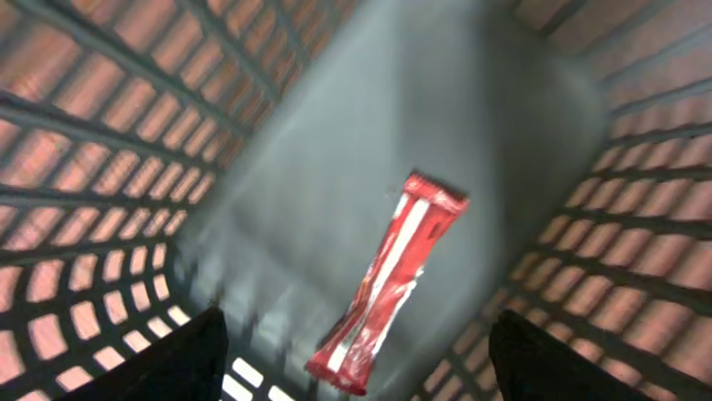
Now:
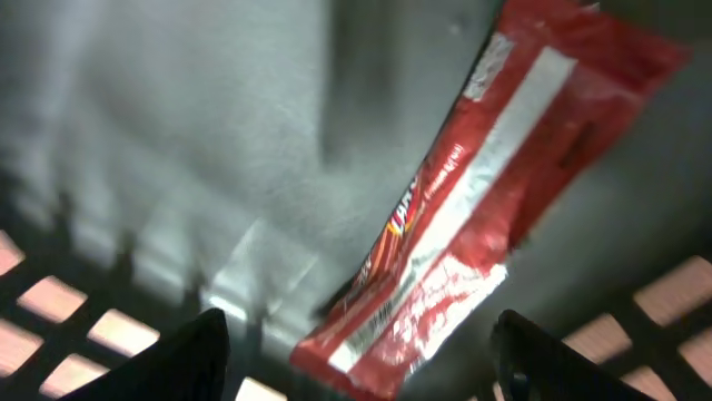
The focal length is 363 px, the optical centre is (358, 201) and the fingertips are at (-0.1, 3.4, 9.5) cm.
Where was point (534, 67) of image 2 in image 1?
[416, 206]
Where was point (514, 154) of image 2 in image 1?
[411, 235]
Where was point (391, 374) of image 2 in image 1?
[362, 365]
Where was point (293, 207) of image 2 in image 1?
[315, 273]
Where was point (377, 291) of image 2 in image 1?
[358, 310]
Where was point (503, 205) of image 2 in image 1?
[409, 255]
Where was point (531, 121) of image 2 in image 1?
[418, 226]
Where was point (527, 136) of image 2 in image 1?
[416, 229]
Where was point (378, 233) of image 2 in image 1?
[358, 285]
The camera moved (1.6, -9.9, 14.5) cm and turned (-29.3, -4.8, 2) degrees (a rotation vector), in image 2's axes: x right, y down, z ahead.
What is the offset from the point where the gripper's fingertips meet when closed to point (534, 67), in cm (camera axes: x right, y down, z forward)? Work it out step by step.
Match in image 1: (416, 206)
Lens distortion: small
With the camera's turn undone = (416, 206) rotated by (29.3, 4.8, -2) degrees = (455, -1)
Parallax in x = 455 − 534 = -79 px
Pixels from centre = 455 − 358 = 97 px
Depth = (focal length × move right − pixels from centre × move ahead) / parallax = (363 × 1.6 − 97 × 14.5) / (-79) = (580.8 − 1406.5) / (-79) = -825.7 / (-79) = 10.5 cm
Right of the camera = (x − centre x) × depth / focal length = (534 − 358) × 10.5 / 363 = 5.1 cm
Down from the camera = (y − centre y) × depth / focal length = (67 − 201) × 10.5 / 363 = -3.9 cm
From the fingertips = (right, down, depth) − fingertips = (5.1, -3.9, 10.5) − (-0.1, 3.4, 9.5) = (5.2, -7.3, 1.0) cm
Between the fingers? no
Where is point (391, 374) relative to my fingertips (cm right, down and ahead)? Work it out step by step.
Match in image 1: (362, 365)
Lens distortion: small
With the camera's turn undone = (362, 365) rotated by (29.3, 4.8, -2) degrees = (394, 169)
Parallax in y = 169 − 374 = -205 px
Pixels from centre = 169 − 201 = -32 px
Depth = (focal length × move down − pixels from centre × move ahead) / parallax = (363 × (-9.9) − (-32) × 14.5) / (-205) = (-3593.7 − (-464)) / (-205) = -3129.7 / (-205) = 15.3 cm
Right of the camera = (x − centre x) × depth / focal length = (391 − 358) × 15.3 / 363 = 1.4 cm
Down from the camera = (y − centre y) × depth / focal length = (374 − 201) × 15.3 / 363 = 7.3 cm
From the fingertips = (right, down, depth) − fingertips = (1.4, 7.3, 15.3) − (-0.1, 3.4, 9.5) = (1.5, 3.9, 5.8) cm
Between the fingers? no
